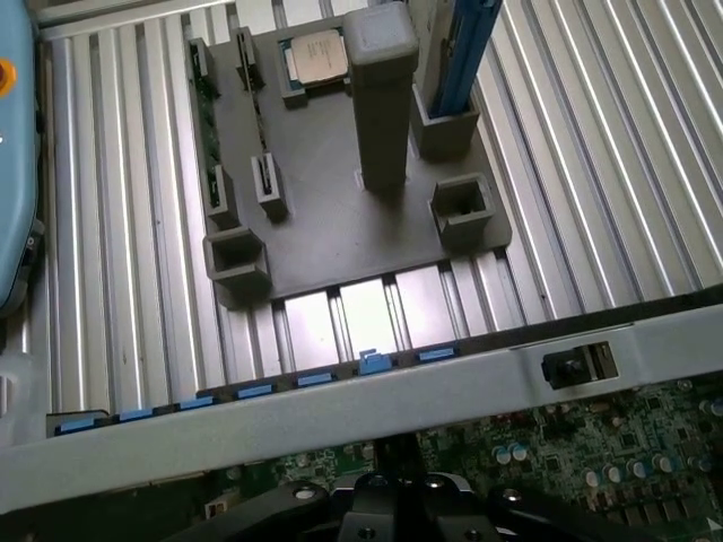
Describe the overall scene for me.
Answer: A grey fixture with several raised holders sits on a ribbed silver metal surface, carrying a processor chip, thin upright boards and a tall blue part. A pale metal rail with small blue pieces along its edge crosses in front of it. Below the rail are a green circuit board and the dark gripper, and part of a light blue object shows at the left edge.
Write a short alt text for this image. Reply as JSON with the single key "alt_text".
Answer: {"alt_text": "A grey fixture holding computer parts on a ribbed metal surface, with a green circuit board in the foreground"}
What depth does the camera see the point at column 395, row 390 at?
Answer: 4.8 in
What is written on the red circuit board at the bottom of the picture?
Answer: The circuit board there is green, not red.
